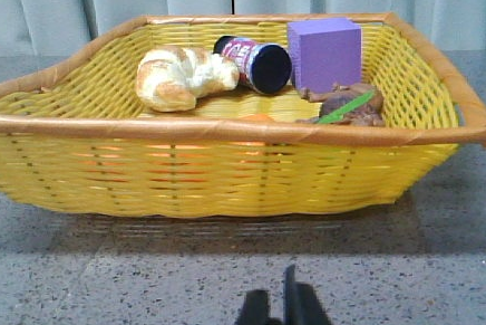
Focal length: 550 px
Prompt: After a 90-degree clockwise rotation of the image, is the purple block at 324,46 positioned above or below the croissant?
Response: below

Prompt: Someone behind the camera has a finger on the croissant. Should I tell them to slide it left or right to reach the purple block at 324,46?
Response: right

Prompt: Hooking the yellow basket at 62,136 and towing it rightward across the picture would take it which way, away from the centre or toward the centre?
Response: toward the centre

